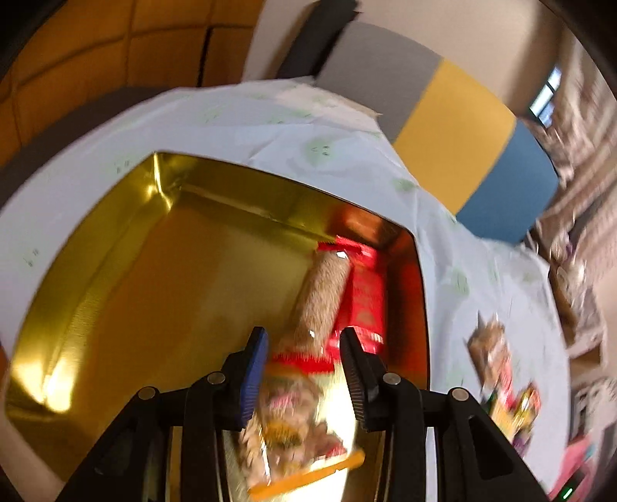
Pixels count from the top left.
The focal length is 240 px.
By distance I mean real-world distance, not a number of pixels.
what is distance between point (312,472) and point (436,167)
~0.959 m.
What's the z-distance of point (463,189) from the camera?
~0.740 m.
What's the distance to point (436,167) from the camera position?
~0.739 m.
distance from camera to point (184,319)?
~0.162 m.
depth check: point (312,472) beyond point (334,207)?
No.
Can you tell me whether point (270,343) or point (154,202) is closer to the camera?
Point (270,343).
